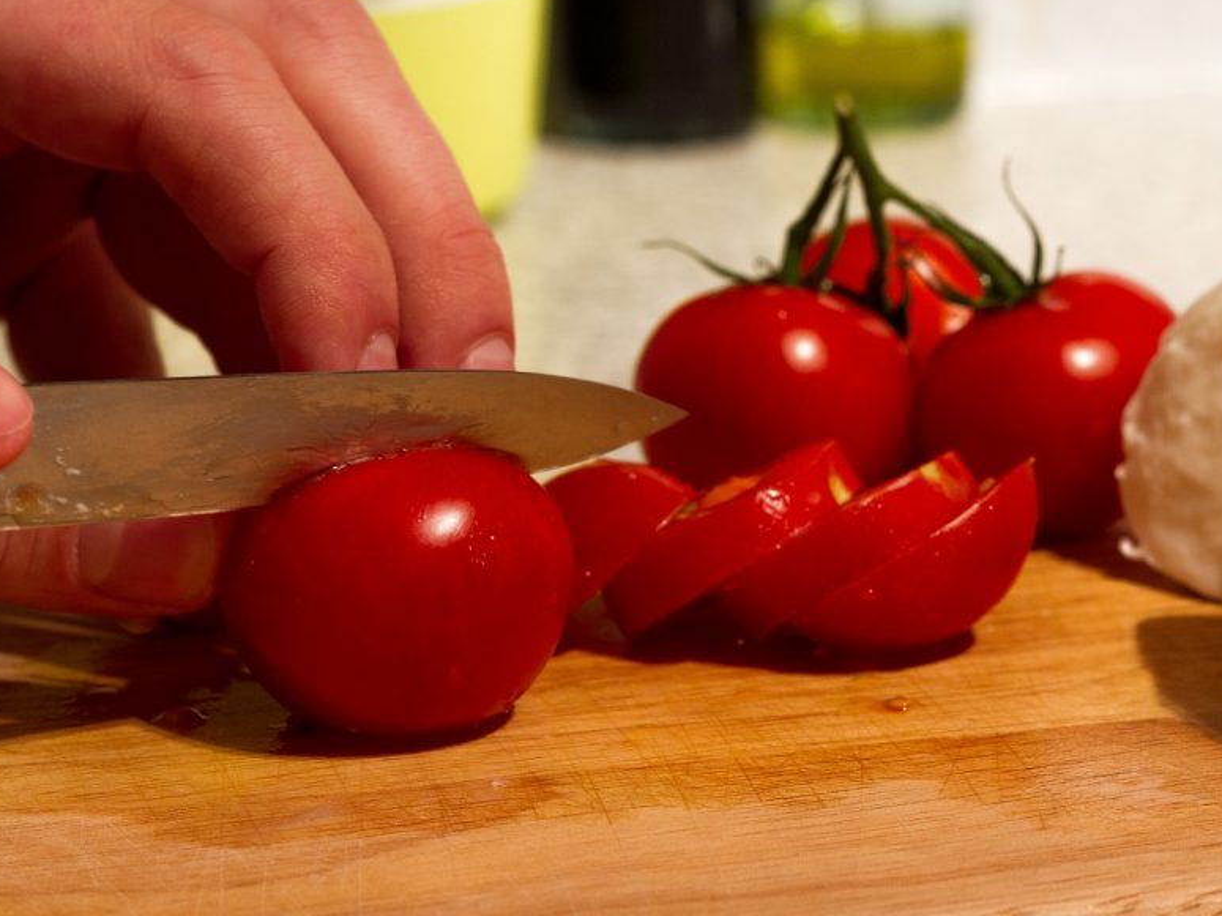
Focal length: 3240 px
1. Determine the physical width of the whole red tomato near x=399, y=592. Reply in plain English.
The estimated width of the whole red tomato near x=399, y=592 is 41 millimetres.
